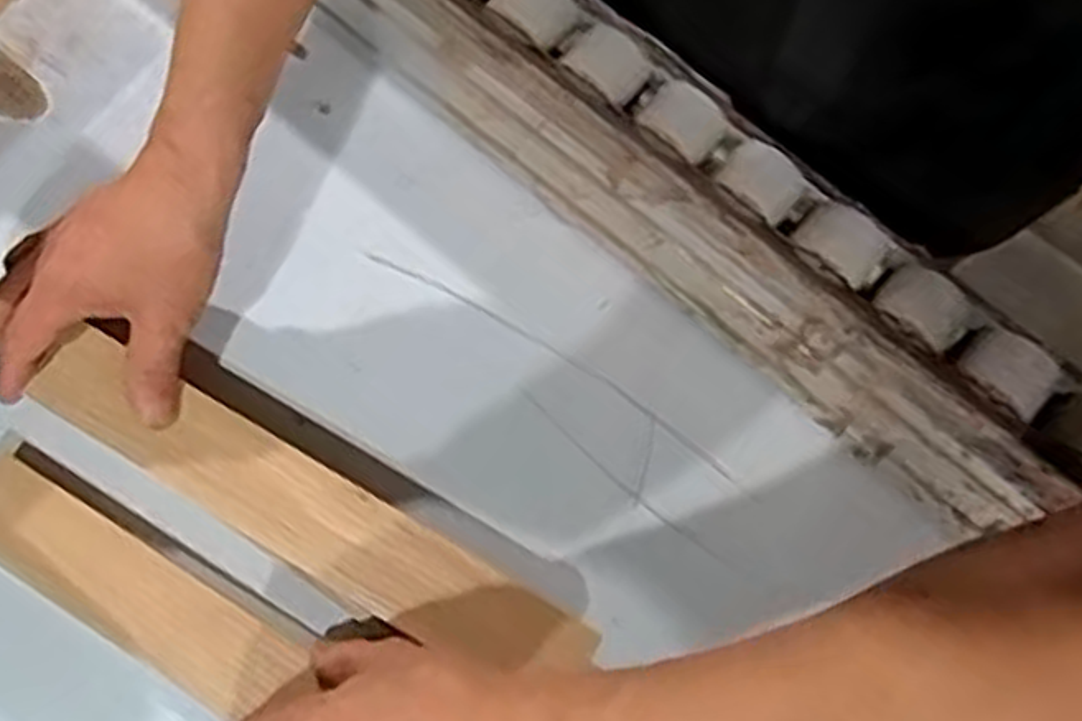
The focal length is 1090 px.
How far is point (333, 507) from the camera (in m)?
0.507
